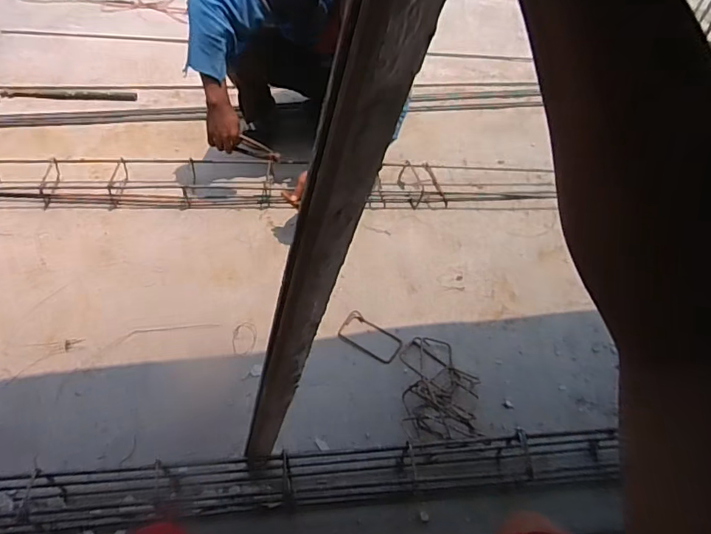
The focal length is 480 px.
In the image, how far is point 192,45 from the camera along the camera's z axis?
1.340 metres

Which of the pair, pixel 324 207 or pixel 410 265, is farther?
pixel 410 265

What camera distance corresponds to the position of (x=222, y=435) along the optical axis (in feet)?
3.460

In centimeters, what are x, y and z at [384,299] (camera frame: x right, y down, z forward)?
(7.9, 9.2, 136.7)

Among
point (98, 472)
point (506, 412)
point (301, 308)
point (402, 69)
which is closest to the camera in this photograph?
point (402, 69)

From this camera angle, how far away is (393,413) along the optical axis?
44.38 inches

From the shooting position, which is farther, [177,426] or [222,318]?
[222,318]

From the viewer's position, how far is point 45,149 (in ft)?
5.861

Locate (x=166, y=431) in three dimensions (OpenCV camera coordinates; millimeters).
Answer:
(-431, 374, 1059)

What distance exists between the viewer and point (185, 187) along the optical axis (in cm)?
159.9

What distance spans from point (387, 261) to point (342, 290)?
0.180 metres

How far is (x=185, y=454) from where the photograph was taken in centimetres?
102.1

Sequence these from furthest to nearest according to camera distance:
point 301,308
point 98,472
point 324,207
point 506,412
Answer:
point 506,412
point 98,472
point 301,308
point 324,207

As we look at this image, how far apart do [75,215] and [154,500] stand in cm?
102.3

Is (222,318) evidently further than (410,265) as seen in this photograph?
No

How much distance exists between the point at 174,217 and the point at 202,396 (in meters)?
0.687

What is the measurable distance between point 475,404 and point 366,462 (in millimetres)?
294

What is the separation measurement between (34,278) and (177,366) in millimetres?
586

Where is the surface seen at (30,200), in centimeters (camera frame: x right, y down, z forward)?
(-112.7, -23.2, 158.9)

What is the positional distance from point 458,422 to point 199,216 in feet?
3.408

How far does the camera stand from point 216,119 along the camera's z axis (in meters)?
1.428

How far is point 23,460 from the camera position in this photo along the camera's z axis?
3.324 feet

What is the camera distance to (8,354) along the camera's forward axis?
47.42 inches
